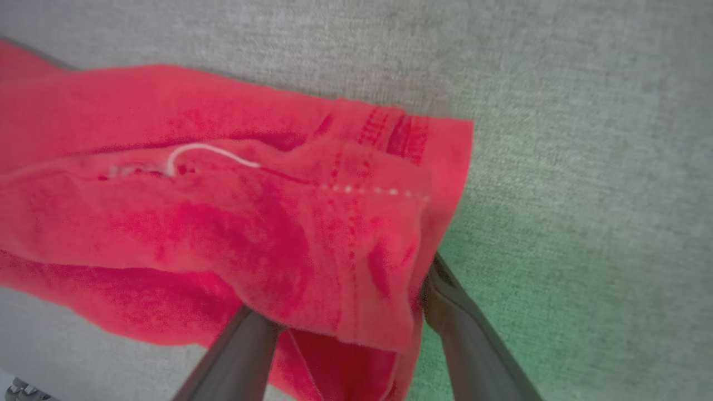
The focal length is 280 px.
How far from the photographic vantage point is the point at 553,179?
0.085 metres

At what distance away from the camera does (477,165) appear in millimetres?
88

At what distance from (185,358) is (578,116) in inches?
6.96

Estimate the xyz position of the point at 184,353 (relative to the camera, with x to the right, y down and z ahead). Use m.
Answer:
(-0.077, 0.060, 0.120)

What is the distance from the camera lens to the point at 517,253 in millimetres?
89

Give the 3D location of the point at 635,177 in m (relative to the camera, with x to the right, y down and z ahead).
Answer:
(0.086, -0.013, 0.081)

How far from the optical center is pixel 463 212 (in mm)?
90

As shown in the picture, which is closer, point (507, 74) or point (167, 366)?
point (507, 74)

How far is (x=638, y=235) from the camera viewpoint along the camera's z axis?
8.2 centimetres

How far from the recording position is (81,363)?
0.137 meters

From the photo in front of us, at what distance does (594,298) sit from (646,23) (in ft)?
0.284

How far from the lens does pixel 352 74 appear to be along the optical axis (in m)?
0.091

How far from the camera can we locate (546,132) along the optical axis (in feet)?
0.275

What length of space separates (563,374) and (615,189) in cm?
6.4

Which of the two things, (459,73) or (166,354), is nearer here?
(459,73)

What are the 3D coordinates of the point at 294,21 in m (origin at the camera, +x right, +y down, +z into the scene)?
(-0.021, -0.068, 0.092)

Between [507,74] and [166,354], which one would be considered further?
[166,354]

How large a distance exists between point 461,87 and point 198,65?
94 mm

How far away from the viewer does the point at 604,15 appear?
78 millimetres

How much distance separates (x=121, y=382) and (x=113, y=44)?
157 millimetres

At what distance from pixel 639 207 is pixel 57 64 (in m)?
0.229
